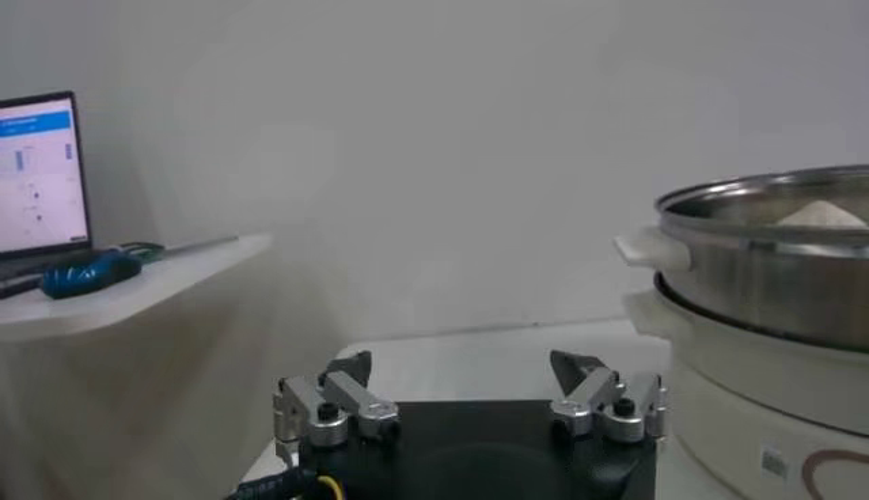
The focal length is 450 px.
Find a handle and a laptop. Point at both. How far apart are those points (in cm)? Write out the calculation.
Handle: pixel (653, 250), depth: about 35.6 cm
Laptop: pixel (44, 193), depth: about 67.8 cm
Gap across the image: about 78.4 cm
Depth gap = 67.8 - 35.6 = 32.2 cm
Straight-line distance = sqrt(gap across the image^2 + depth gap^2) = sqrt(78.4^2 + 32.2^2) = 84.8 cm
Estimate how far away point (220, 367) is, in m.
0.819
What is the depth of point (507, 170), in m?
0.677
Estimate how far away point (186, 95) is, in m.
0.713
